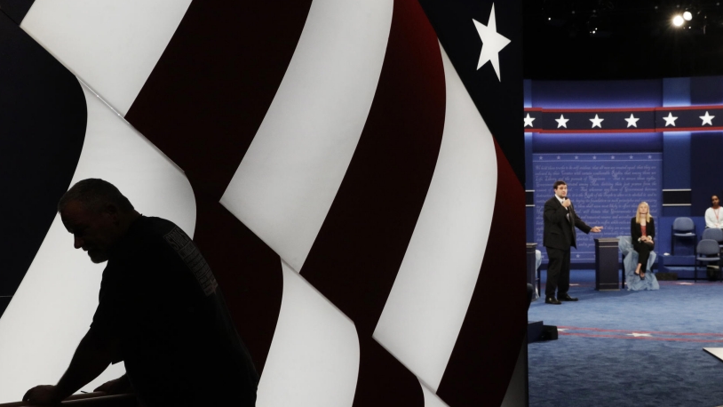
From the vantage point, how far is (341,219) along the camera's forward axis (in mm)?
2415

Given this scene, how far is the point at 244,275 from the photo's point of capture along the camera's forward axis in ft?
7.21

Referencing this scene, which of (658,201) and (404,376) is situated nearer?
(404,376)

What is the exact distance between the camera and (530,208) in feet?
43.6

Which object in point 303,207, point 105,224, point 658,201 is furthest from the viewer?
point 658,201

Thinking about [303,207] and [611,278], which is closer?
[303,207]

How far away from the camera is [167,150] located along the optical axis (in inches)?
80.7

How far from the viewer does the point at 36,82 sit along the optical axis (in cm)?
192

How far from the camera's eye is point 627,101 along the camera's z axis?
44.3 ft

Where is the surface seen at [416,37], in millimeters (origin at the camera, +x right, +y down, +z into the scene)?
(206, -625, 2667)

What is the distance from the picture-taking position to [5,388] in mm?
1872

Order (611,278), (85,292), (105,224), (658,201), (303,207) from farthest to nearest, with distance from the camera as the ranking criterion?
(658,201) → (611,278) → (303,207) → (85,292) → (105,224)

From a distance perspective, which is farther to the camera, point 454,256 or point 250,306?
point 454,256

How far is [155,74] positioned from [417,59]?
3.41ft

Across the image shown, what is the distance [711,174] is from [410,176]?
12313 mm

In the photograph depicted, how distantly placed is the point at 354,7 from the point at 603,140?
12113mm

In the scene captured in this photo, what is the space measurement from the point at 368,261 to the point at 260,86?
0.73 metres

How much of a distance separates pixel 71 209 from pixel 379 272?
1277mm

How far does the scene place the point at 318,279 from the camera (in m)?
2.37

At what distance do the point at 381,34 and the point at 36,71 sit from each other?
3.82 feet

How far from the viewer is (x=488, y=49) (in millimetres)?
2998

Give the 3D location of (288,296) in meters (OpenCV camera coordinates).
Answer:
(-0.24, 0.30, 2.30)

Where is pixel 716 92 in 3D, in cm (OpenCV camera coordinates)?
(652, -203, 1313)
